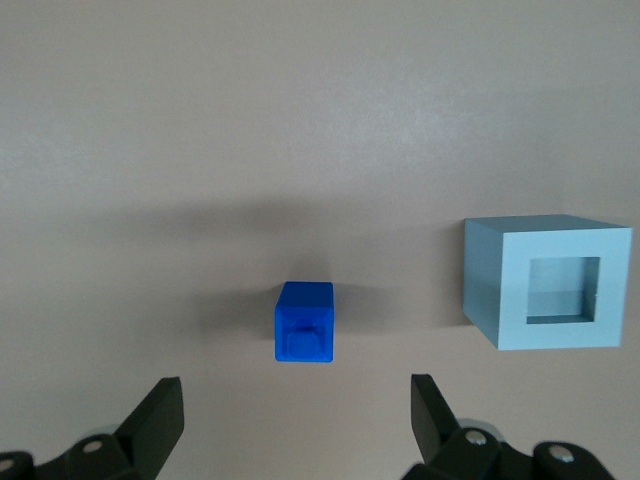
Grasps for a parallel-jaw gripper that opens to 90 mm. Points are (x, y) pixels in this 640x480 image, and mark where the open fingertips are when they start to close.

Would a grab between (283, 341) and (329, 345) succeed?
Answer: No

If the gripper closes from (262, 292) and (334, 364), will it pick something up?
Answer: Yes

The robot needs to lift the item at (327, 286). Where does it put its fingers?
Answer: [[265, 324], [345, 325]]

